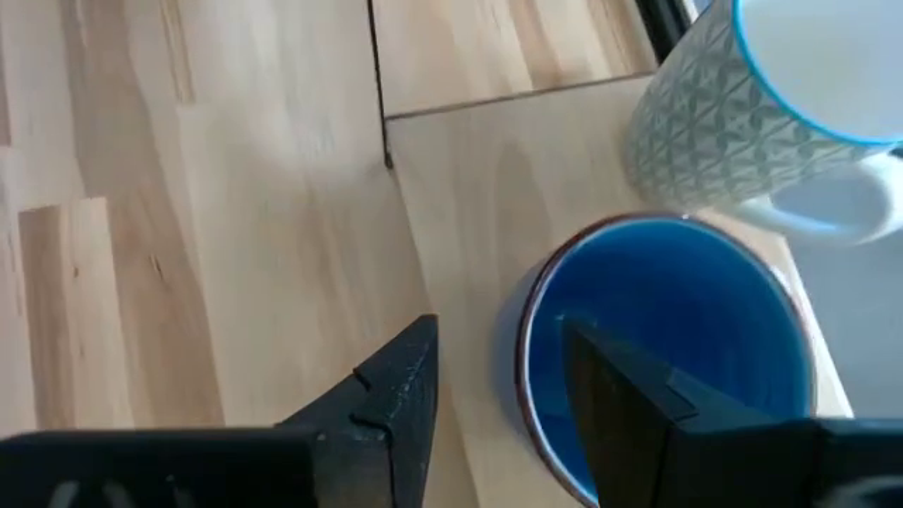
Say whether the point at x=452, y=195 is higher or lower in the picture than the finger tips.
higher
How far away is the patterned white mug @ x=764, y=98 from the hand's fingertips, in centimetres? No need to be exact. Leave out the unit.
12
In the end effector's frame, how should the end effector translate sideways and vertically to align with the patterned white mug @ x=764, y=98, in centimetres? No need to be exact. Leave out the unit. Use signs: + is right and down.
[9, -5]
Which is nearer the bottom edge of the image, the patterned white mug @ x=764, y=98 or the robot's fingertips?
the robot's fingertips
